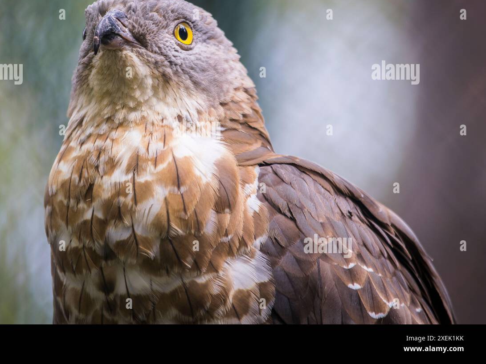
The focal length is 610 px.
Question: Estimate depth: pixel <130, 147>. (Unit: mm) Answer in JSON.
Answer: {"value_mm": 251}

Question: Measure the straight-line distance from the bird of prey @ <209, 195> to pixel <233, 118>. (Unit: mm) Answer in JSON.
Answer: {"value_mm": 46}

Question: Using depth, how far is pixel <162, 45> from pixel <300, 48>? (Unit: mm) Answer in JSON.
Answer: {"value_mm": 75}

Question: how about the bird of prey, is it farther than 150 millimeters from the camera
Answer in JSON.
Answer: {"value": true}

